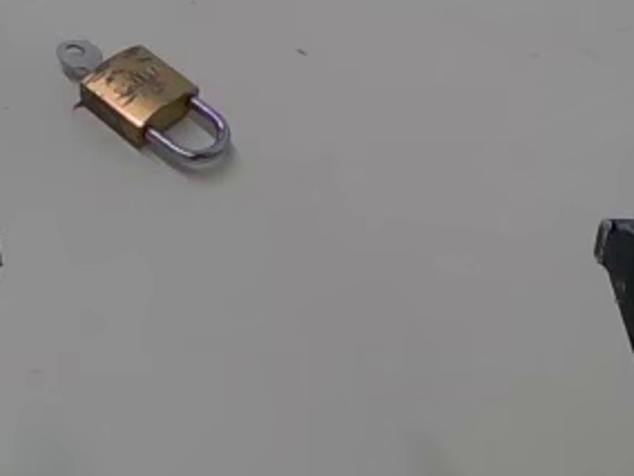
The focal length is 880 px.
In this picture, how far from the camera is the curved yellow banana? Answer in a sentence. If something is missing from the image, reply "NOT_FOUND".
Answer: NOT_FOUND
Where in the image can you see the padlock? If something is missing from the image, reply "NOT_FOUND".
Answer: <141, 97>
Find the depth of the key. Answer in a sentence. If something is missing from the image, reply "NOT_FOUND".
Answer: The distance between the lens and the key is 237mm.
